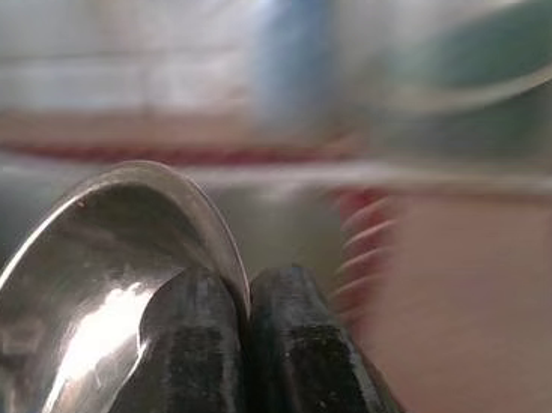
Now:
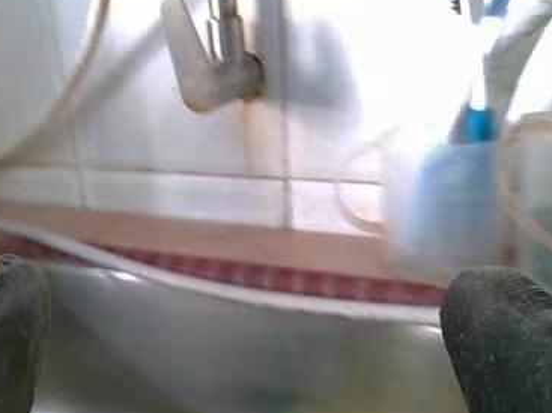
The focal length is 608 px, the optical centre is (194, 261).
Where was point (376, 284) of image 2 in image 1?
[236, 151]
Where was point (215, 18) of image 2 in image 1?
out of view
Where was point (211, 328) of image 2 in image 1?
hidden
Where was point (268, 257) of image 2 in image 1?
[136, 138]
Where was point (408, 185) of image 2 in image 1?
[258, 47]
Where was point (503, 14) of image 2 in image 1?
out of view
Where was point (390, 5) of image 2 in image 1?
out of view
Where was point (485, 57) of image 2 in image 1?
out of view
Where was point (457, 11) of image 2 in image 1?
out of view
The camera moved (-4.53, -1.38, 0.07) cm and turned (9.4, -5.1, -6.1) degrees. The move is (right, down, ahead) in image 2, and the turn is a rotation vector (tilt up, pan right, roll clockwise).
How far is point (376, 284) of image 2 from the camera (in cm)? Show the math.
Same point in image 1: (236, 151)
Lens distortion: small
Corrected for the turn = (236, 151) rotated by (-9.4, 5.1, 6.1) degrees = (296, 259)
Shift in x = 296 - 376 = -80 px
Pixels from centre = 296 - 194 = 102 px
Depth = (focal length · move right - pixels from centre · move ahead) / shift = (608 · (-4.53) - 102 · 0.07) / (-80) = (-2754.24 - 7.14) / (-80) = -2761.38 / (-80) = 34.5 cm
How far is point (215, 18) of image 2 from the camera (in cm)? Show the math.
Same point in image 1: out of view, so can't triangulate
Estimated depth ≈ 36.5 cm
